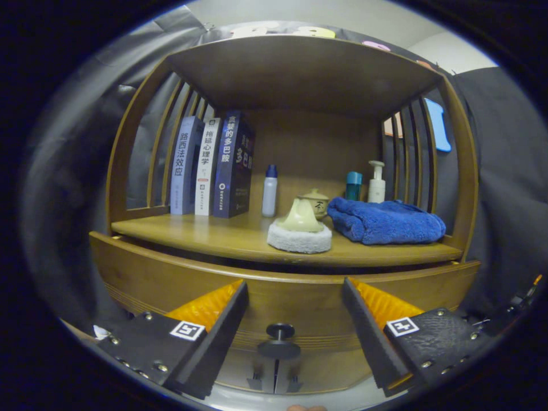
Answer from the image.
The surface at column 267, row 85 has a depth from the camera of 15 inches.
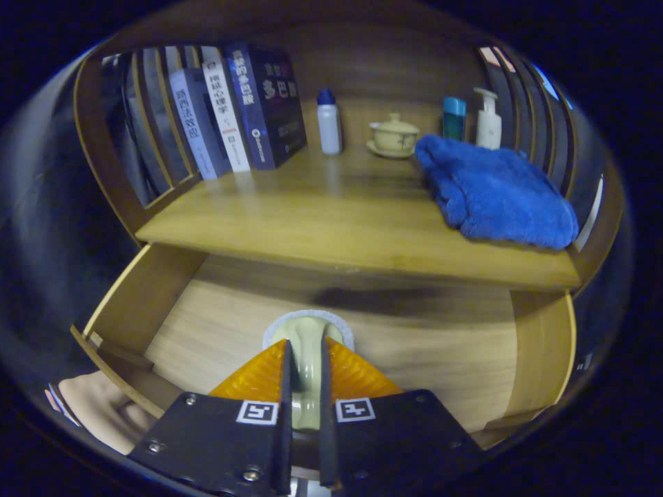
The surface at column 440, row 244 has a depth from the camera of 7 inches.
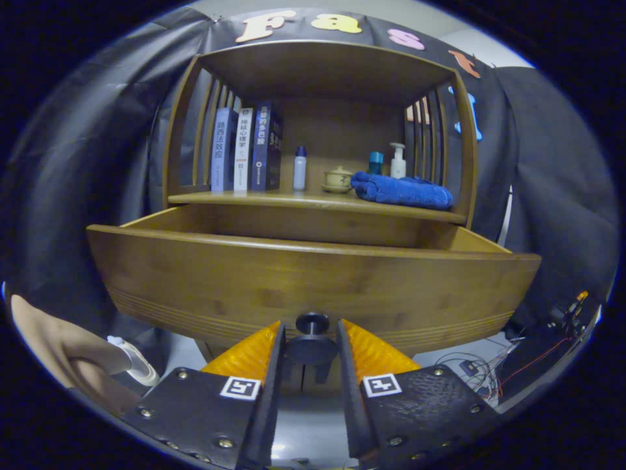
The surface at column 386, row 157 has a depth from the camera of 24 inches.
